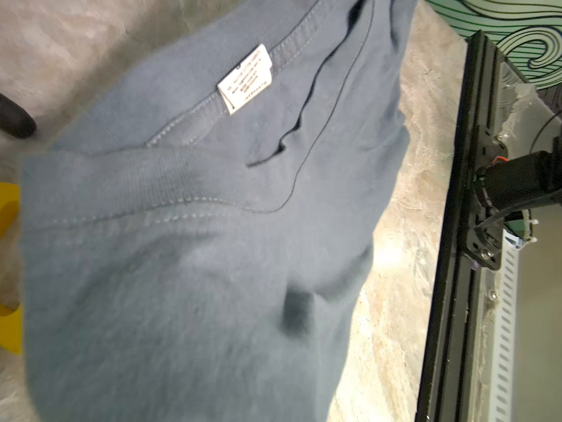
How far away does the surface at (381, 236) sit from the point where this was shot?
1) 134.2 cm
2) 61.6 cm
3) 28.2 cm

3

The surface at (277, 22) and the surface at (381, 236): distance?
1) 43.9 cm
2) 164.9 cm
3) 85.1 cm
4) 22.7 cm

4

camera distance: the surface at (277, 22) less than the surface at (368, 279)?
1) Yes
2) No

1

I'd like the distance from the camera to the surface at (371, 250).
1) 14.8 cm
2) 26.1 cm

2

How far away from the viewer does the surface at (447, 95) sit?
1) 74.6 cm
2) 21.4 cm
3) 39.9 cm

3

Straight-line distance, the surface at (371, 250) to the surface at (368, 279)?
1) 0.7 cm
2) 2.9 cm
3) 1.4 cm

2

From where this photo was taken, how far away is the surface at (481, 387)?
1) 29.2 cm
2) 128.6 cm
3) 61.3 cm
4) 13.9 cm

1

